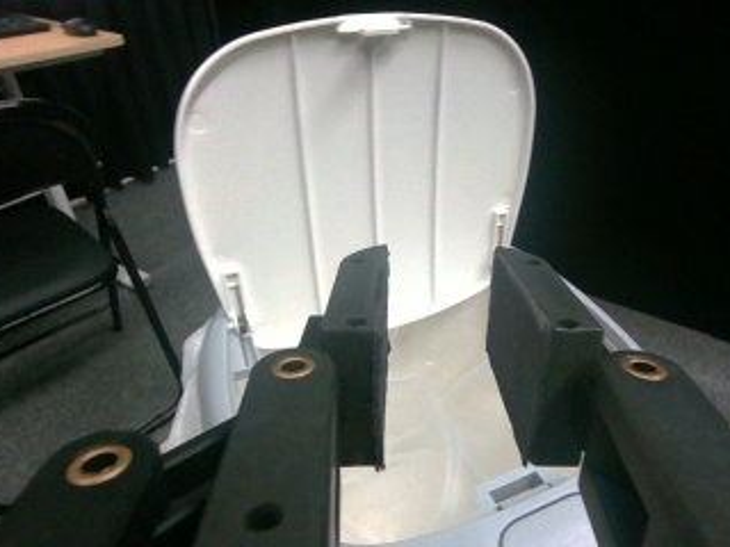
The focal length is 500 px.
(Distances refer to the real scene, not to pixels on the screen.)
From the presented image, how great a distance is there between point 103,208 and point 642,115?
118.6 centimetres

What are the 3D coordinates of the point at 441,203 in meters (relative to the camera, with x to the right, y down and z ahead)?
(0.039, -0.036, 0.252)

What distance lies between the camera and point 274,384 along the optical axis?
6.9 centimetres

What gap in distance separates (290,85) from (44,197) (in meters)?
1.74

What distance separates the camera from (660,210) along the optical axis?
118.8cm

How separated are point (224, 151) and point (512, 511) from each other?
0.550 feet

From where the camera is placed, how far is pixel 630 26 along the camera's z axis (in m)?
1.02

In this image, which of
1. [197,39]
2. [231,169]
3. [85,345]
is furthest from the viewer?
[197,39]

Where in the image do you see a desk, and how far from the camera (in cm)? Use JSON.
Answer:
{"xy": [14, 44], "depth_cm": 118.0}

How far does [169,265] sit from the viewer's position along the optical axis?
1.73 meters

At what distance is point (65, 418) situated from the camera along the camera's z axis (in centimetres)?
123.8

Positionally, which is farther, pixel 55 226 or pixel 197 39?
pixel 197 39

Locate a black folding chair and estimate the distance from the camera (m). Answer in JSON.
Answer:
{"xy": [3, 263], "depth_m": 1.006}

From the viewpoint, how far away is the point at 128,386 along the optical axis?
131.1 centimetres

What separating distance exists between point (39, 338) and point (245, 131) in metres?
1.35

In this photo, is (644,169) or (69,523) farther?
(644,169)

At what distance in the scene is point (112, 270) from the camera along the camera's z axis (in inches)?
40.68

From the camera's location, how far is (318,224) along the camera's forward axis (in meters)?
0.23

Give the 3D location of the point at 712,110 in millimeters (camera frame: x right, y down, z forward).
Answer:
(750, -352, 1016)
